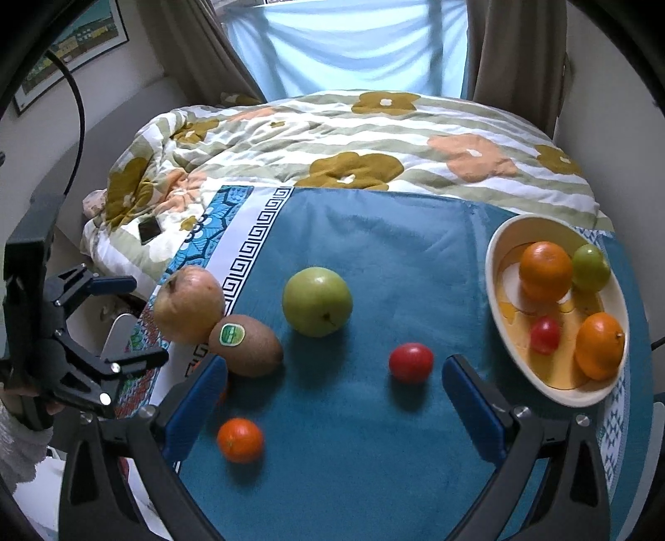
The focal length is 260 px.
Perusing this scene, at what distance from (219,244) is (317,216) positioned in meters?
0.12

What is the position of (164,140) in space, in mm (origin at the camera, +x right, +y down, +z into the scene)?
(-675, -575, 735)

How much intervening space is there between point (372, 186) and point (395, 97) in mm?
627

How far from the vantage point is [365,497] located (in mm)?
138

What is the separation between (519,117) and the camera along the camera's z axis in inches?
30.12

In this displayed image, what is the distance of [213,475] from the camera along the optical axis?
0.15m

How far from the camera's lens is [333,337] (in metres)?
0.21

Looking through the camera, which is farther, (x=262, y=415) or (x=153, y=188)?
(x=153, y=188)

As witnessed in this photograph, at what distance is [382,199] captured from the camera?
0.29m

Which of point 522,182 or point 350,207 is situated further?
point 522,182

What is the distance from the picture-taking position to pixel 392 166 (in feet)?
2.00

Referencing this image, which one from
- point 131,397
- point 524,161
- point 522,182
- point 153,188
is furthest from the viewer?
point 153,188

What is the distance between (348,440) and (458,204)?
10.82 inches

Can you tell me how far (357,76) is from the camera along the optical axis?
1.06 m

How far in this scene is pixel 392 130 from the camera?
71.5 cm

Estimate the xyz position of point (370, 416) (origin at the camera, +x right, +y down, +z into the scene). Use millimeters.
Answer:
(28, 100, 172)

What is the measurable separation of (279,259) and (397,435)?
20.1cm

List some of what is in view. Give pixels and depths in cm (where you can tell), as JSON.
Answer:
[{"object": "cable", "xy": [80, 108]}, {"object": "dark phone", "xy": [148, 229], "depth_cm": 66.2}, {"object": "flowered quilt", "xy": [353, 137], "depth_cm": 72.8}, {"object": "cream bowl", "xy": [495, 266], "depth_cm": 19.9}, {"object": "red tomato", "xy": [410, 362], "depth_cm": 16.8}, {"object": "patterned cloth", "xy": [374, 249], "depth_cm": 25.2}]
